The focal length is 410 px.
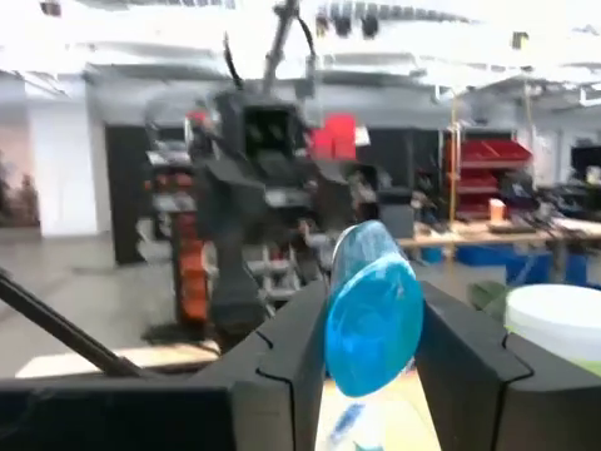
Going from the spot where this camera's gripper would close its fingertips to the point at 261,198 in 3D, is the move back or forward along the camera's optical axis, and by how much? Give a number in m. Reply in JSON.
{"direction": "forward", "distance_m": 0.130}

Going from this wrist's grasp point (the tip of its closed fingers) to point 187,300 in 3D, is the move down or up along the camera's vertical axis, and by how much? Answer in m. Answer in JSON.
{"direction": "down", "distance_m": 0.469}

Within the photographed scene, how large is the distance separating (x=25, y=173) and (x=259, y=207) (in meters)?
5.77

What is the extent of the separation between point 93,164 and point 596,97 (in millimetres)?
6323

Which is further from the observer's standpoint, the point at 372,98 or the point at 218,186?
the point at 372,98

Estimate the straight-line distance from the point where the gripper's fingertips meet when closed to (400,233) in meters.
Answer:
2.21

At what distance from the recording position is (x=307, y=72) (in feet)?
16.18

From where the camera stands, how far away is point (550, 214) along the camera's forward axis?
2848mm

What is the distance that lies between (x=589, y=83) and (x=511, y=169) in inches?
64.40

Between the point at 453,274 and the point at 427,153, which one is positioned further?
the point at 427,153

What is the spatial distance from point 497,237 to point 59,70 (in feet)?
16.63

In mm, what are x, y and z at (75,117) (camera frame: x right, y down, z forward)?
(-2640, -1277, 4938)

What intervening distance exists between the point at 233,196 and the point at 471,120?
17.621 ft

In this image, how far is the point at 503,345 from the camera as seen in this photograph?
0.07m

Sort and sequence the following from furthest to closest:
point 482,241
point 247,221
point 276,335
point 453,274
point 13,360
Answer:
point 453,274
point 13,360
point 482,241
point 247,221
point 276,335

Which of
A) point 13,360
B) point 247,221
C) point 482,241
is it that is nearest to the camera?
point 247,221

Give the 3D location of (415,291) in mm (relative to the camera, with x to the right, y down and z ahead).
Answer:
(26, 15, 89)

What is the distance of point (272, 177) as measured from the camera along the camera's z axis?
1.054ft

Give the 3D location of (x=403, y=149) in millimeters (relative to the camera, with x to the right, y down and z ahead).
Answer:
(1165, -849, 4475)

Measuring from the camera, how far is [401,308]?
89mm

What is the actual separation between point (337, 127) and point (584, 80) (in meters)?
4.45

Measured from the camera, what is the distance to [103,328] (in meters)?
2.93

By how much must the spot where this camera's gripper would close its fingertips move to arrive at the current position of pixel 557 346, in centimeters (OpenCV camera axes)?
(18.6, 7.7, 19.7)

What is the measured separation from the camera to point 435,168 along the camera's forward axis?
14.652 ft

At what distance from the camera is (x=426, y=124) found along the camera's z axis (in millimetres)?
4999

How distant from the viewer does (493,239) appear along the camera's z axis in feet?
7.41

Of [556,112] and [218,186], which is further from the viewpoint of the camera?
[556,112]
